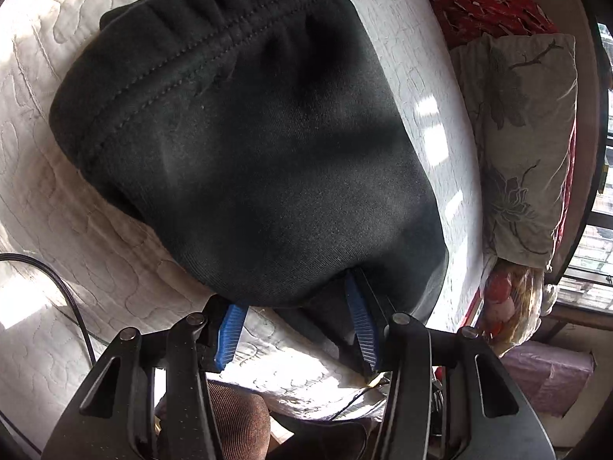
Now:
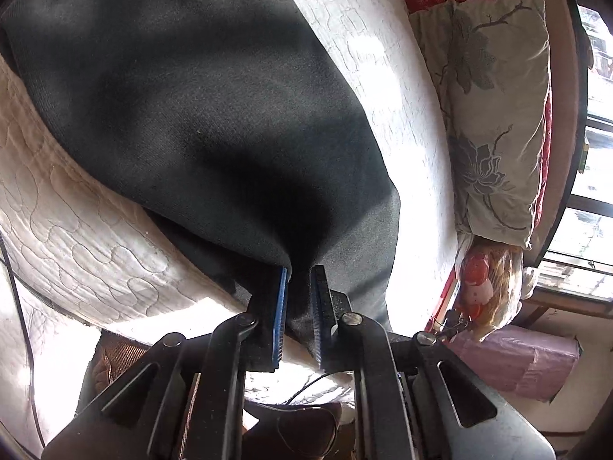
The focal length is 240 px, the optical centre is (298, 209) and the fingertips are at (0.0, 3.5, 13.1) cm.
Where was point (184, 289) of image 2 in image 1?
[281, 346]
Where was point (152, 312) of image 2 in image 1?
[245, 363]
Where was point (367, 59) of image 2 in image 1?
[426, 122]
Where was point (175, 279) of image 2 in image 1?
[277, 340]
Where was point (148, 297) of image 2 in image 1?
[247, 353]
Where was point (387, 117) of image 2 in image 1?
[437, 172]
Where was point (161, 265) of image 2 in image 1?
[269, 332]
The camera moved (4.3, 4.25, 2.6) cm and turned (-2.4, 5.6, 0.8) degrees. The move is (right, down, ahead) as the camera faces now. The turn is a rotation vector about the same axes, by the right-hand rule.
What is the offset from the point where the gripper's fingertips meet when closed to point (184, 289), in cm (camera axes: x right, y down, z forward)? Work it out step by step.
Same point in image 1: (281, 346)
Lens distortion: too large to triangulate
Estimated depth ≈ 12.8 cm
Right of the camera ≈ -6.9 cm
Down from the camera ≈ 4.8 cm
From the fingertips = (right, down, depth) − fingertips = (-6.9, 4.8, 12.8) − (0.0, 3.5, 13.1) = (-6.9, 1.3, -0.3) cm
Is that point where the fingertips would close? no
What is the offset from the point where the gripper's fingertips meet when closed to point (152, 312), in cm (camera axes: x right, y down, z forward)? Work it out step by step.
Same point in image 1: (245, 363)
Lens distortion: too large to triangulate
Estimated depth ≈ 12.1 cm
Right of the camera ≈ -9.3 cm
Down from the camera ≈ 6.5 cm
From the fingertips = (right, down, depth) − fingertips = (-9.3, 6.5, 12.1) − (0.0, 3.5, 13.1) = (-9.3, 3.0, -1.0) cm
Is that point where the fingertips would close? no
